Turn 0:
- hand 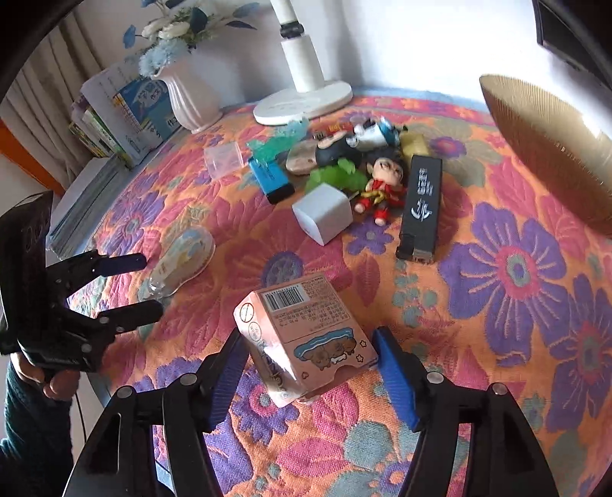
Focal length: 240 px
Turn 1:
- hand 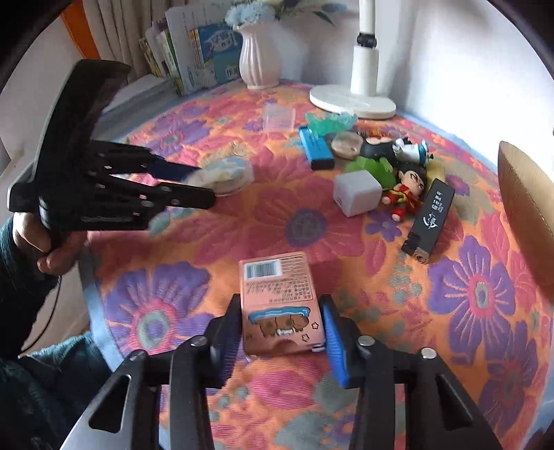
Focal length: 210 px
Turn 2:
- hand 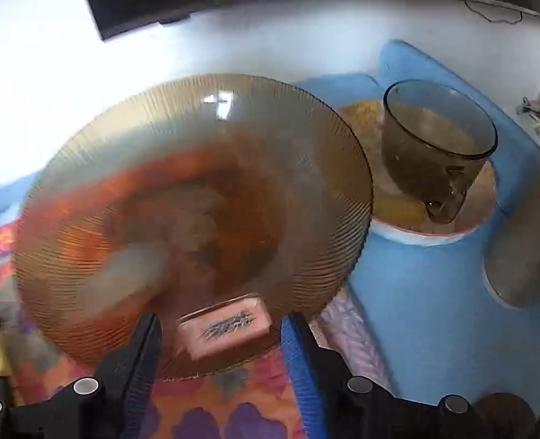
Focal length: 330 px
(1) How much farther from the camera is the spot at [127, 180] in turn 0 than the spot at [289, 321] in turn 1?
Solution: 31.3cm
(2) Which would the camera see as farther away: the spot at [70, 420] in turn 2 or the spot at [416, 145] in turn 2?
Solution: the spot at [416, 145] in turn 2
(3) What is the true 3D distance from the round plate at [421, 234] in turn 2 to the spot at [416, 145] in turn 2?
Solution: 6.6cm
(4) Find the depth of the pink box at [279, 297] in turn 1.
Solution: 10.8cm
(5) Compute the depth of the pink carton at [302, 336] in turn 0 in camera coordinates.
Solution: 9.6cm
